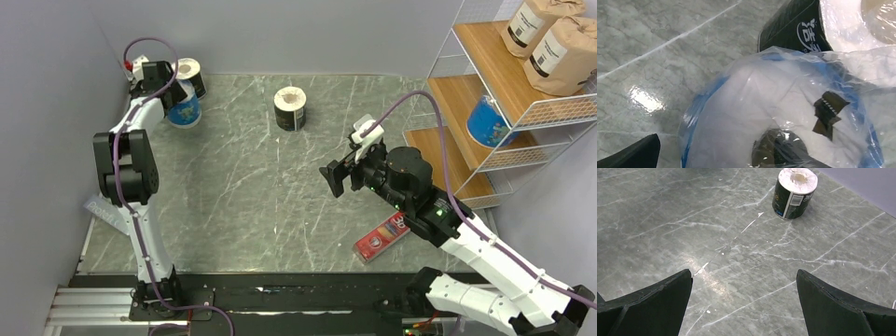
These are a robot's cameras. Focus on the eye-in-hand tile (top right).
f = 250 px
the blue roll at pixel [776, 167] horizontal side vs hand: Right.
